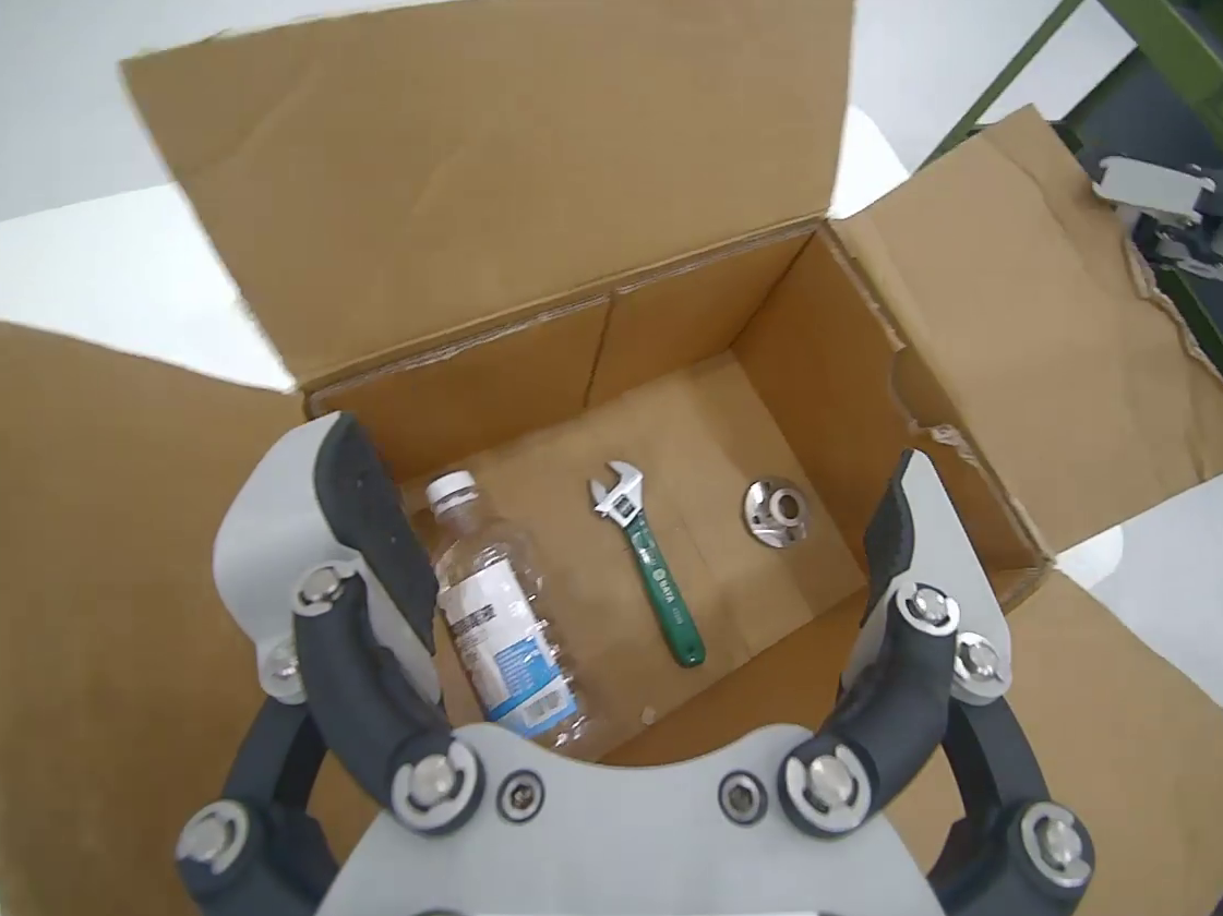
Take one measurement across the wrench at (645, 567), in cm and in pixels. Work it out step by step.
Physical span ≈ 13.3 cm
Edges: (615, 484), (681, 666)
Apparent span = √((681 - 615)² + (666 - 484)²) = 194 px
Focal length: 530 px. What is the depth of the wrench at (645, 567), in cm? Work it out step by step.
Distance = focal length · physical span / apparent span = 530 · 13.3 / 194 = 36.3 cm
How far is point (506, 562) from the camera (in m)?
0.295
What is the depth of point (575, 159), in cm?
22.1
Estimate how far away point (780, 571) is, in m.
0.396
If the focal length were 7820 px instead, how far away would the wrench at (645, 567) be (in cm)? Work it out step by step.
Distance = focal length · physical span / apparent span = 7820 · 13.3 / 194 = 536.1 cm
